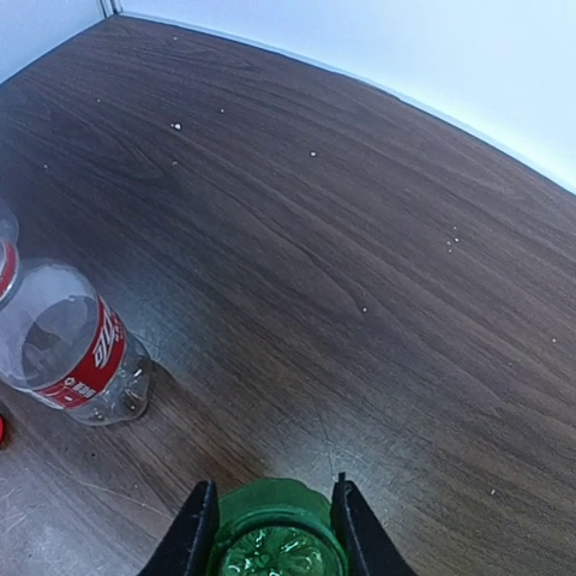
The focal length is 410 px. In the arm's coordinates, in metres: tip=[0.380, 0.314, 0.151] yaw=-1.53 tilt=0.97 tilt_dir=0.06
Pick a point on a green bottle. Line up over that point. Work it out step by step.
Green bottle: pixel (276, 533)
Where the gripper would land: (273, 503)
Offset right in the image ≈ 0.001 m
Offset up in the image ≈ -0.008 m
Image right, in the arm's axes = (cos(yaw), sin(yaw)) = (cos(-1.53), sin(-1.53)) = (0.041, -0.999)
Image up, in the arm's axes = (-sin(yaw), cos(yaw)) = (0.999, 0.041)
Move = offset right × image right + offset up × image up = 0.001 × (0.041, -0.999) + (-0.008) × (0.999, 0.041) = (-0.008, -0.001) m
Goal = tip + move = (0.380, 0.314) + (-0.008, -0.001) = (0.372, 0.313) m
Distance to move = √((-0.008)² + (-0.001)²) = 0.008 m
Lined up before moving (within 0.02 m)? 0.008 < 0.02, so yes
